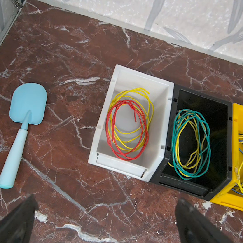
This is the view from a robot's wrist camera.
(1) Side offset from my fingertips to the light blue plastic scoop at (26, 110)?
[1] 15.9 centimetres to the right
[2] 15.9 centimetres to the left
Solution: 2
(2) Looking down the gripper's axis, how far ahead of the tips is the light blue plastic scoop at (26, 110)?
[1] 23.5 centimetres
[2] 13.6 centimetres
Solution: 1
